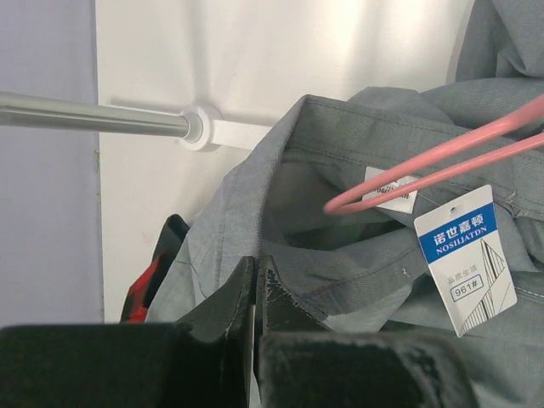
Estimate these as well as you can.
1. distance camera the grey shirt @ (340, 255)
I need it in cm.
I'd estimate 19.8 centimetres.
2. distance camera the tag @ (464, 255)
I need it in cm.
It's about 20.3 centimetres away.
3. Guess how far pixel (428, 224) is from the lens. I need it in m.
0.196 metres, roughly.
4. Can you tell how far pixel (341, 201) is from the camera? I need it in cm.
21.8 centimetres, roughly.
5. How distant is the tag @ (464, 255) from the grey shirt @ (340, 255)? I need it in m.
Around 0.079 metres, point to point.
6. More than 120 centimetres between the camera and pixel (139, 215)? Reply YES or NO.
NO
